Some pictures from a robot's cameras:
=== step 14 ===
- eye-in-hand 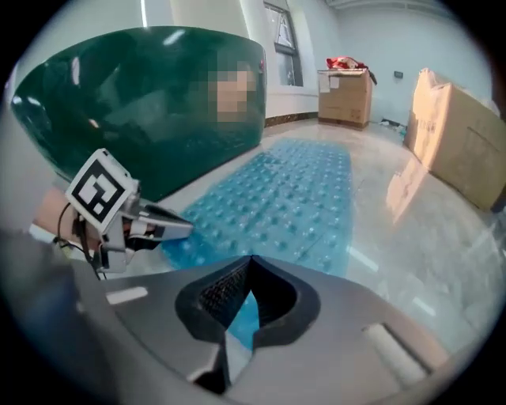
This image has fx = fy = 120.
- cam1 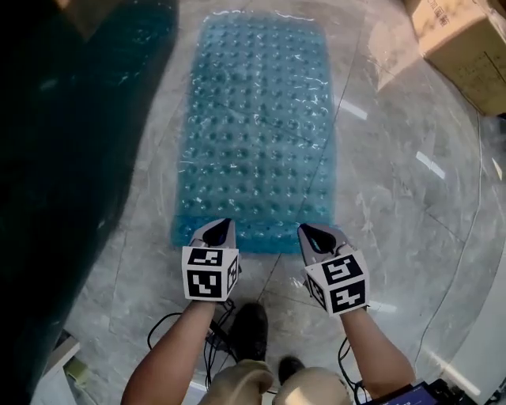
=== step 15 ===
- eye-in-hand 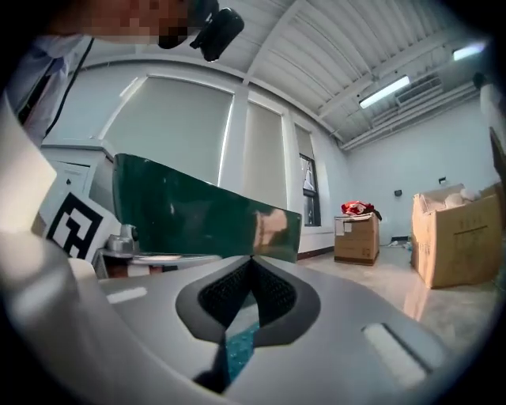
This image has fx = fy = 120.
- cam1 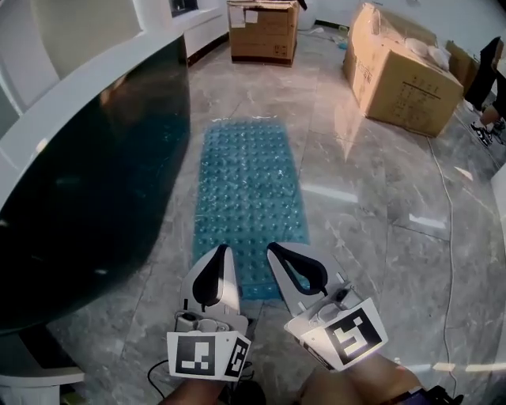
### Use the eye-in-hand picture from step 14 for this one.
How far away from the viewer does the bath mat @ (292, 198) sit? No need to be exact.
That's 286 millimetres.

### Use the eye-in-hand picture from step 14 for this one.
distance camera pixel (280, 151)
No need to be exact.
Roughly 548 millimetres from the viewpoint.

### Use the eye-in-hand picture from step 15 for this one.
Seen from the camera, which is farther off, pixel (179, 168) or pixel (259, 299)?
Pixel (179, 168) sits farther back.

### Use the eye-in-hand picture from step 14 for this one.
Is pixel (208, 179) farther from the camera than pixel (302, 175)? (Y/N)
Y

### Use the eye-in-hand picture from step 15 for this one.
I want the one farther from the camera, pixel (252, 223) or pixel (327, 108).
Pixel (327, 108), I'd say.

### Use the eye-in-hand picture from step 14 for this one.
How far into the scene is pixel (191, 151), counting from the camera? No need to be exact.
Roughly 385 millimetres.

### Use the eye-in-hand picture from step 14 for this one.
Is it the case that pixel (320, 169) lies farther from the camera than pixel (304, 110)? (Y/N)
N

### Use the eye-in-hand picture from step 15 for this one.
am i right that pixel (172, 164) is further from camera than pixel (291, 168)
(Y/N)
N

